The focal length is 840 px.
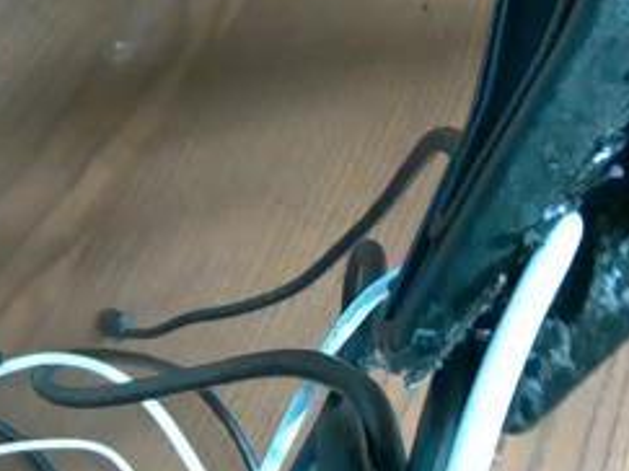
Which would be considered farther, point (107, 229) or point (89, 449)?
point (107, 229)

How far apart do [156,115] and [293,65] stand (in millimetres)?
84

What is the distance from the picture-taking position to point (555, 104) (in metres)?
0.072

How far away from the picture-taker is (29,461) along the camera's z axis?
363 millimetres

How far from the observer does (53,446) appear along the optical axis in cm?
36.7

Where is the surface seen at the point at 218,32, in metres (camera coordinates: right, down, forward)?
(-0.054, -0.117, 0.495)

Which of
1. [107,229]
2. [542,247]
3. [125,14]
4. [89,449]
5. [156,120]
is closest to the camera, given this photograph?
[542,247]

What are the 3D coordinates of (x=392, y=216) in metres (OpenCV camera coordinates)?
(0.042, -0.010, 0.442)

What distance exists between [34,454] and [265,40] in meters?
0.260

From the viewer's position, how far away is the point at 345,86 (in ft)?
1.589

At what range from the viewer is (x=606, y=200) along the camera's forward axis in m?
0.078

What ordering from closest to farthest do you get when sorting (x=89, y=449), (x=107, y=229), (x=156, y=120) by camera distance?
(x=89, y=449) → (x=107, y=229) → (x=156, y=120)

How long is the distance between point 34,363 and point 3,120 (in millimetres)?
138

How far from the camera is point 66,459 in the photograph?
36.5cm

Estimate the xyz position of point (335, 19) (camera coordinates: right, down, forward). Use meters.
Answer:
(0.014, -0.130, 0.509)

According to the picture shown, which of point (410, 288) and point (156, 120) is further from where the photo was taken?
point (156, 120)

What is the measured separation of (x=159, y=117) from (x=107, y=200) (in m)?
0.057

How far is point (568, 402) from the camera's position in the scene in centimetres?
39.8

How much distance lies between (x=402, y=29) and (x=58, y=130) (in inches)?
8.19

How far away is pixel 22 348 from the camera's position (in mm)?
389

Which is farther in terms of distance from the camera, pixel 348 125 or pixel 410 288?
pixel 348 125

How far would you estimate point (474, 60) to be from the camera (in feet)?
1.653

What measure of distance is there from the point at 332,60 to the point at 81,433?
249 millimetres
